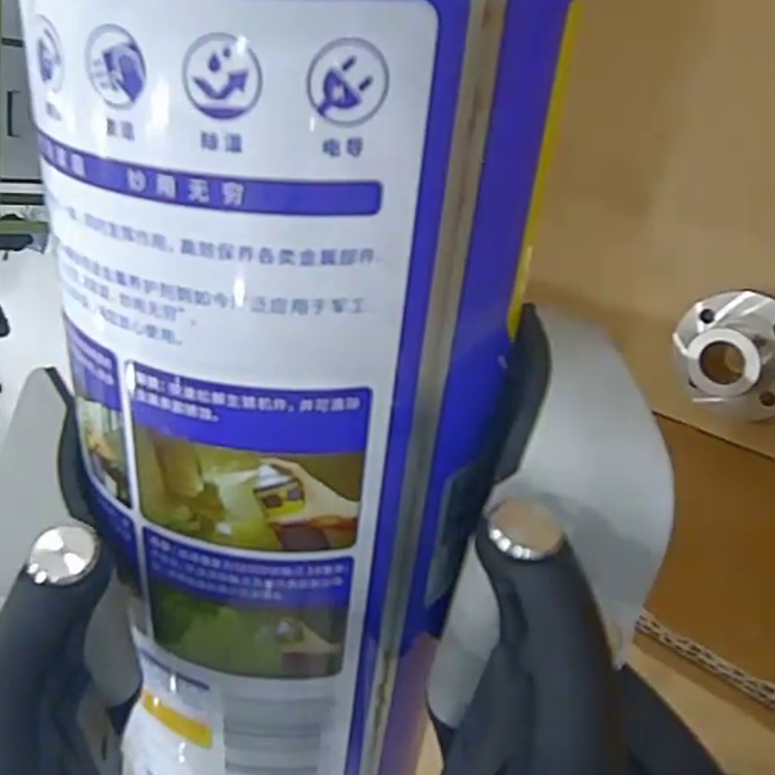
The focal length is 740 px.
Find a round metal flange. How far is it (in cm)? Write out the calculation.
Location: (745, 356)
Endpoints: (726, 293), (766, 421)
Size in the image = sqrt((766 - 726)^2 + (421 - 293)^2) = 134 px
True size: about 5.8 cm
Depth = focal length * true size / size in the image = 740 * 5.8 / 134 = 32.0 cm
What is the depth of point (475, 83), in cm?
6.9
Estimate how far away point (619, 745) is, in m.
0.066
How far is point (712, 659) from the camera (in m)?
0.205
